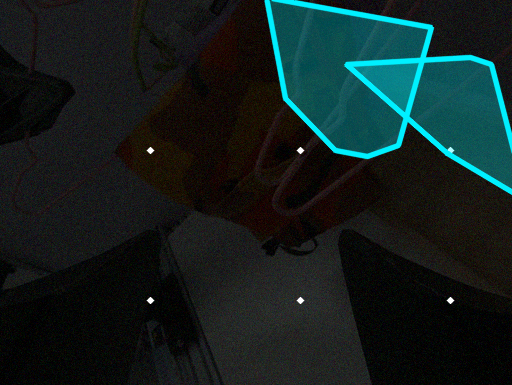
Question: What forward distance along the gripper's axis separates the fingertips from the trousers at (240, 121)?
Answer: 18.4 cm

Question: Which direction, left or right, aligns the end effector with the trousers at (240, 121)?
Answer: left

